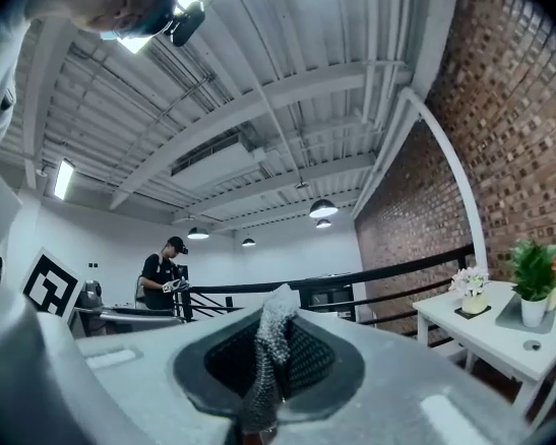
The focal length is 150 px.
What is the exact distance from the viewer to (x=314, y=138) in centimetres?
234.0

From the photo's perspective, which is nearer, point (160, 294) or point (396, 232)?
point (160, 294)

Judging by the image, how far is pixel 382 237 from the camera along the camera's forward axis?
10.271 feet

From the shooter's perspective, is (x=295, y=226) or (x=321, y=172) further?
(x=295, y=226)

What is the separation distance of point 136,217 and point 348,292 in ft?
25.731

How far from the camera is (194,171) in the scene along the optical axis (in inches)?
85.31

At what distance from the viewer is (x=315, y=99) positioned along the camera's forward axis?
1.627 m

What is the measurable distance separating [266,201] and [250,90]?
3.323 metres

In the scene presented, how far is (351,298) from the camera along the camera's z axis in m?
5.533

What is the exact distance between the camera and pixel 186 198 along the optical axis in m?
3.588

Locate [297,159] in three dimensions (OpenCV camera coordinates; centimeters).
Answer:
(37.3, -122.8, 284.7)

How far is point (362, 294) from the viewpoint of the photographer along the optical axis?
5.432 metres

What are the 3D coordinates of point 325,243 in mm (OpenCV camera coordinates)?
(1881, 812, 5842)

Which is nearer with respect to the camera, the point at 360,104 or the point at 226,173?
the point at 360,104

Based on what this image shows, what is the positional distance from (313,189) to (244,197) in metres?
2.014

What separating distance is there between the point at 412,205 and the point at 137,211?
18.796 feet

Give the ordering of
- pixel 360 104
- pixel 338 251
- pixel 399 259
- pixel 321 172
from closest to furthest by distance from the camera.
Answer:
pixel 360 104, pixel 399 259, pixel 321 172, pixel 338 251

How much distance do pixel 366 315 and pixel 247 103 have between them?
725.0 cm

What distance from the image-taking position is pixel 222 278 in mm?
5976

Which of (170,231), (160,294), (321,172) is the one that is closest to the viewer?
(160,294)

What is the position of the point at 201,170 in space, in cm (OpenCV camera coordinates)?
(-118.0, -82.5, 218.8)

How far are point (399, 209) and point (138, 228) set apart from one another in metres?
5.723

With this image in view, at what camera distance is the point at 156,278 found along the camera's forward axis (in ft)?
4.123
